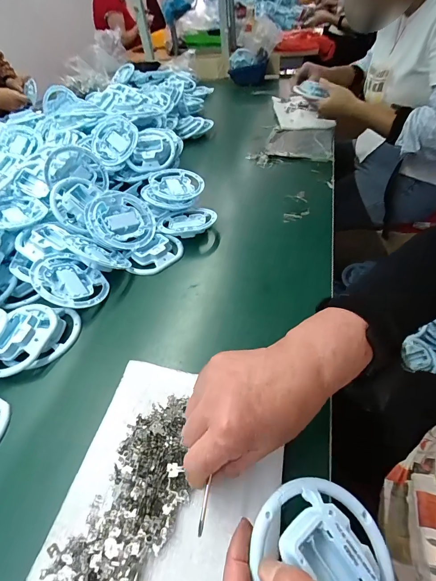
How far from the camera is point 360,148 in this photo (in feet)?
2.93

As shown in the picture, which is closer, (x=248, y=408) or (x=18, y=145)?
(x=248, y=408)

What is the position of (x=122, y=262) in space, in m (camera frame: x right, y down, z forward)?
(-0.157, -0.046, 0.530)

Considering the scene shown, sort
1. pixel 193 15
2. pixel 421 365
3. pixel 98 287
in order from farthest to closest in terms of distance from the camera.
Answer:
pixel 193 15, pixel 421 365, pixel 98 287

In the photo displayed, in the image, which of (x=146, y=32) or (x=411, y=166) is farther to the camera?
(x=146, y=32)

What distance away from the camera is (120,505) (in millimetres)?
276

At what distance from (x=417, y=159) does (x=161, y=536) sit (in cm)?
90.1

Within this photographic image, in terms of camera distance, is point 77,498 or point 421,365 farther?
point 421,365

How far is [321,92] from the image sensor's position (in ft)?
2.52

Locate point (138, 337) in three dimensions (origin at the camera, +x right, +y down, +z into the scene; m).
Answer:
(-0.105, 0.063, 0.427)

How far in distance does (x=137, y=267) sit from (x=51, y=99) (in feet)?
2.15

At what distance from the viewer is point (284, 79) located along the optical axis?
1150mm

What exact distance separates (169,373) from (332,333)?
0.19 m

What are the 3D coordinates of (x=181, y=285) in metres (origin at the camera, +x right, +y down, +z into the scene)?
(-0.057, -0.007, 0.499)

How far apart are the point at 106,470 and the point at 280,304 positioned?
30.1 cm

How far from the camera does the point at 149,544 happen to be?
25.6cm

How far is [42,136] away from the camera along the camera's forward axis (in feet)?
2.74

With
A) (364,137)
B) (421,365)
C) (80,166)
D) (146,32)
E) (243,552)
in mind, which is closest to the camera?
(243,552)

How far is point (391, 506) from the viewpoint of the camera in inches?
14.30

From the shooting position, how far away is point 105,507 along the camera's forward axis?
27.8 centimetres

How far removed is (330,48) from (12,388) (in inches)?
72.06

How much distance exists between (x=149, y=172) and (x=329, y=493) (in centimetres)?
62.4

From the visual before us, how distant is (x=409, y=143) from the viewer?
2.254 feet
